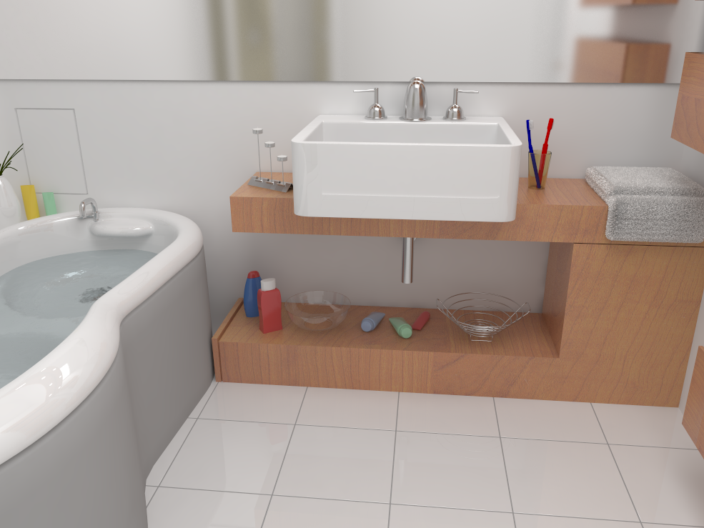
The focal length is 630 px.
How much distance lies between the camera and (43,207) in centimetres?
256

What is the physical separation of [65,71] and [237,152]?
0.69 meters

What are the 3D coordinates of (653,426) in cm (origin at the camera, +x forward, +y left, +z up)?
(207, -99, -53)

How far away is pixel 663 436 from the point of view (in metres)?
2.02

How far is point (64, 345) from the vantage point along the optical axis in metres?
1.27

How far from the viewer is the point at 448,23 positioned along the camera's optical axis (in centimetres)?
213

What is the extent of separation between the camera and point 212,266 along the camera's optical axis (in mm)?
2574

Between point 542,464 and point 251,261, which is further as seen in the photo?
point 251,261

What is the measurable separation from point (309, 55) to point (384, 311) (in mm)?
1000

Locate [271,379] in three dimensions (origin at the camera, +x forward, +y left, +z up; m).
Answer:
(2.31, 0.29, -0.42)

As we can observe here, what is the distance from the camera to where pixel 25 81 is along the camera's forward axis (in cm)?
238

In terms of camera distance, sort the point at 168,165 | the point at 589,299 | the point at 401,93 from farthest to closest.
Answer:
the point at 168,165 → the point at 401,93 → the point at 589,299

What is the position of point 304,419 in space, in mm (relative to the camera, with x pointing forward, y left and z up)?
(2123, 160, -519)

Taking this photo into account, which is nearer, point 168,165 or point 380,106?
point 380,106

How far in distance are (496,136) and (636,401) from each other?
103 cm

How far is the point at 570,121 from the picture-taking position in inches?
87.2

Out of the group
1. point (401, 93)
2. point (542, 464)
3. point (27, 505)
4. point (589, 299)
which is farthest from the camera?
point (401, 93)

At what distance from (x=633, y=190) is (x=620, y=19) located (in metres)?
0.59

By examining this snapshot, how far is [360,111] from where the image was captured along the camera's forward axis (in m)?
2.28

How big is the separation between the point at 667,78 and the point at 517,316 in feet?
3.11

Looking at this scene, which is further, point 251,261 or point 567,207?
point 251,261

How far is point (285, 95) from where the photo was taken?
2.29 m

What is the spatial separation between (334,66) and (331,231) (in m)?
0.61
